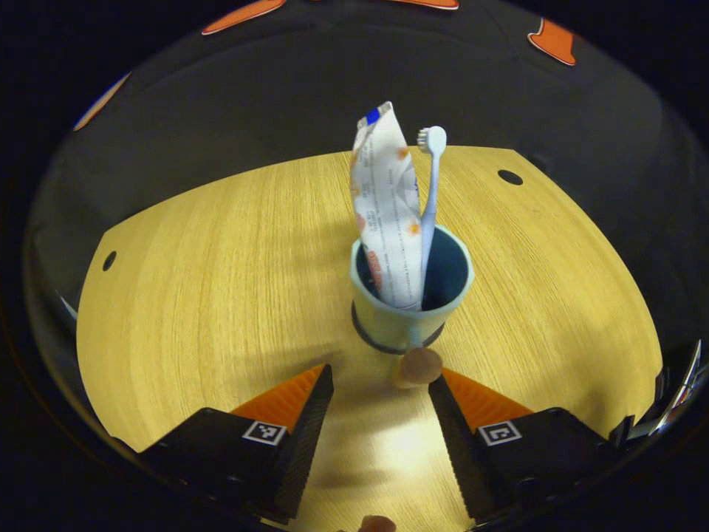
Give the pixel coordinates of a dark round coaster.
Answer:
[391, 350]

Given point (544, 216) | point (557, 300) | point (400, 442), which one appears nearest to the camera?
point (400, 442)

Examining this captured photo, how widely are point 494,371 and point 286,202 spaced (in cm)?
35.5

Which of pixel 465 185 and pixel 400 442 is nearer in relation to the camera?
pixel 400 442

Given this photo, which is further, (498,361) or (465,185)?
(465,185)

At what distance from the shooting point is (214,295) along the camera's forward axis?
0.245m

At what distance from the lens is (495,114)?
0.313m

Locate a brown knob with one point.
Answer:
[419, 365]

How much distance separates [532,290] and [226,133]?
1.728ft

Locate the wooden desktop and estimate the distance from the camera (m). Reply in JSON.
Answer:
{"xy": [218, 281], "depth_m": 0.256}

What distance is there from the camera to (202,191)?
0.376 m

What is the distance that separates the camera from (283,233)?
11.40 inches

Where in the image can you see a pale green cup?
[404, 319]

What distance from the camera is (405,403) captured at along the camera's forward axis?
170 mm

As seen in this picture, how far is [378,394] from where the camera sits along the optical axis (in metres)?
0.176

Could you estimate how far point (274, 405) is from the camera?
0.088m

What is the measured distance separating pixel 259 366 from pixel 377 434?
0.425 feet

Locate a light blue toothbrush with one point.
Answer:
[430,199]

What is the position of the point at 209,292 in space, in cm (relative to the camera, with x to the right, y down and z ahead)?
(-17.8, 3.5, 24.8)

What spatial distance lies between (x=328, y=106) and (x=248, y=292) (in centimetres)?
33.6

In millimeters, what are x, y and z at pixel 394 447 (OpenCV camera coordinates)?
(29, 179, 145)

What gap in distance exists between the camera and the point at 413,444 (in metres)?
0.145

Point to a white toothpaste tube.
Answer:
(386, 207)
